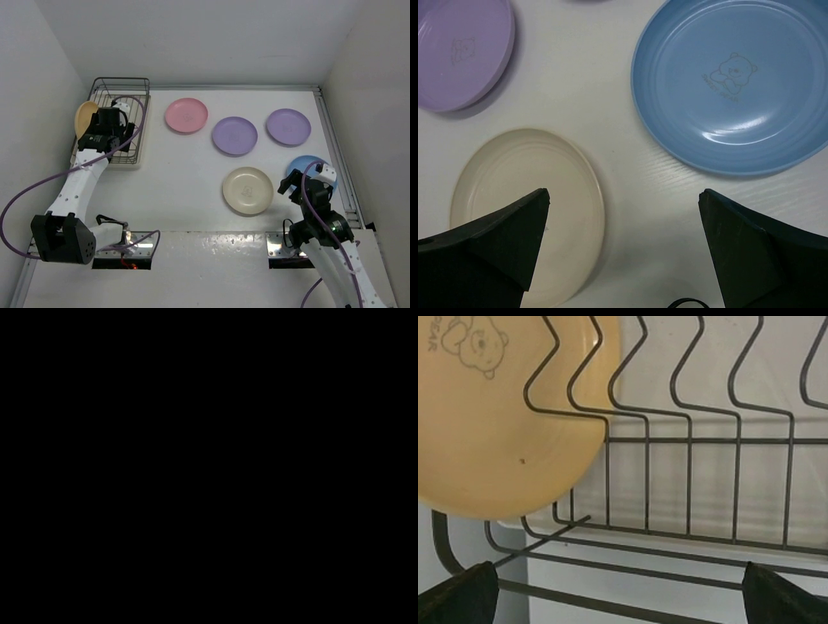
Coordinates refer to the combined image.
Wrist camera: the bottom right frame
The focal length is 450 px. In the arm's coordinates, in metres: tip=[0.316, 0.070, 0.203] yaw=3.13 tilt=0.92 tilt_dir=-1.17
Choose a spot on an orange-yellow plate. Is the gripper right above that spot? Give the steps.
Orange-yellow plate: pixel (440, 357)
Where the gripper would land: (745, 534)
Gap right in the picture ≈ -0.116 m
Gap up in the picture ≈ 0.096 m
Picture right, in the arm's axes = (cos(yaw), sin(yaw)) = (cos(3.13), sin(3.13)) = (-1.000, 0.012)
Picture up, in the arm's axes = (-sin(yaw), cos(yaw)) = (-0.012, -1.000)
Move = gap right × picture right + gap up × picture up = -0.116 × (-1.000, 0.012) + 0.096 × (-0.012, -1.000) = (0.115, -0.097) m
Goal = tip + move = (0.316, 0.070) + (0.115, -0.097) = (0.431, -0.027) m
Length of the move = √(0.115² + (-0.097)²) = 0.150 m
Lined up (within 0.02 m)? 0.150 ≥ 0.02, so no
